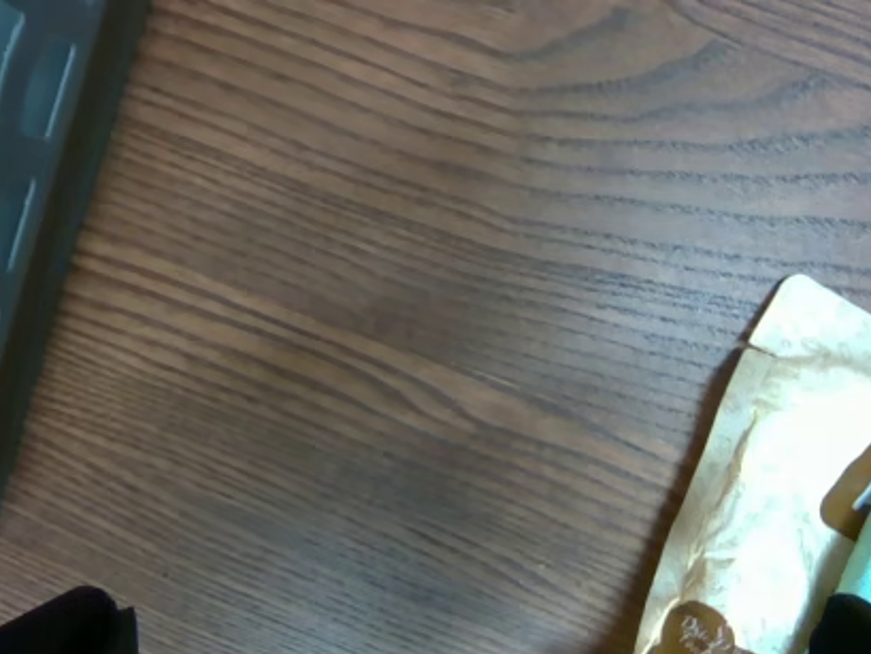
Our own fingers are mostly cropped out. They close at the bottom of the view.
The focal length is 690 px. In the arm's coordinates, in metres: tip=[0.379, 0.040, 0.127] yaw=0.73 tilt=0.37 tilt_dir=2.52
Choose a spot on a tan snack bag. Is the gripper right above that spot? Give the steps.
Tan snack bag: at (846, 407)
Going straight down, the gripper lands at: (486, 446)
Offset right in the picture ≈ 0.107 m
Offset up in the picture ≈ 0.018 m
Picture right, in the arm's axes = (cos(yaw), sin(yaw)) = (cos(0.73), sin(0.73)) = (0.745, 0.667)
Picture up, in the arm's axes = (-sin(yaw), cos(yaw)) = (-0.667, 0.745)
Move = offset right × picture right + offset up × picture up = 0.107 × (0.745, 0.667) + 0.018 × (-0.667, 0.745) = (0.068, 0.085) m
New position = tip + move = (0.379, 0.040) + (0.068, 0.085) = (0.447, 0.125) m
Distance to move = √(0.068² + 0.085²) = 0.109 m
Lined up (within 0.02 m)? 0.109 ≥ 0.02, so no
